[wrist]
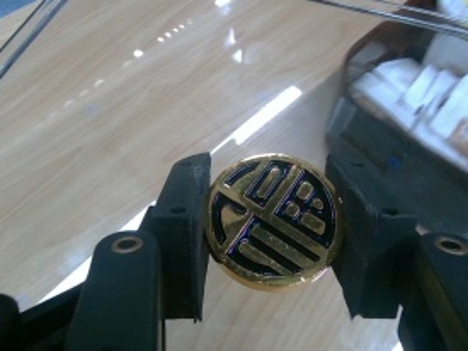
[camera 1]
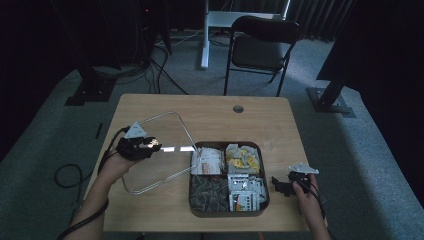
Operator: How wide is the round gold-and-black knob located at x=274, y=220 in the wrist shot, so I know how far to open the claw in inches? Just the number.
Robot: 1.3
